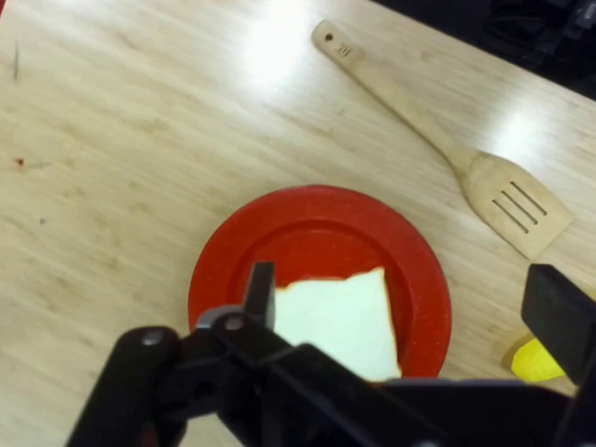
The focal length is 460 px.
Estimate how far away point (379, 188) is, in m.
0.454
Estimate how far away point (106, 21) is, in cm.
46.8
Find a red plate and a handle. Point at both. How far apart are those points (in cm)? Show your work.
Red plate: pixel (321, 229), depth ≈ 45.4 cm
Handle: pixel (344, 52), depth ≈ 43.7 cm
Difference across the image ≈ 17.0 cm
Depth difference = 45.4 − 43.7 = 1.7 cm
Total distance = √(difference across the image² + depth difference²) = √(17.0² + 1.7²) = 17.1 cm
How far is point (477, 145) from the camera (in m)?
0.440
